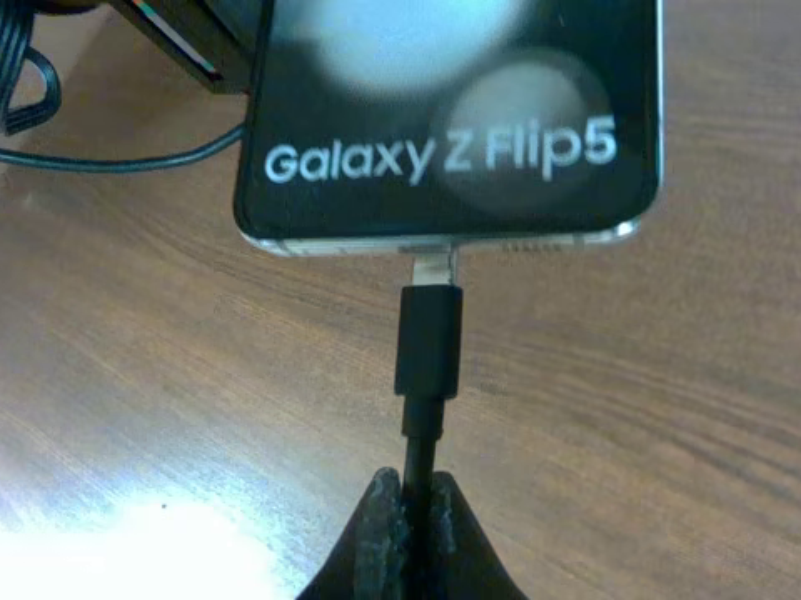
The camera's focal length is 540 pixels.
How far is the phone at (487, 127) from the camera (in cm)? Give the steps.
Actual size ≈ 7.0 cm
Opposite edges: (246, 127), (661, 127)
Size in the image = 661 - 246 = 415 px
Depth = focal length · actual size / size in the image = 540 · 7.0 / 415 = 9.1 cm
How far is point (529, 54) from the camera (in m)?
0.086
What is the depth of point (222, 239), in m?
0.437
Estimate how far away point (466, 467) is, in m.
0.287
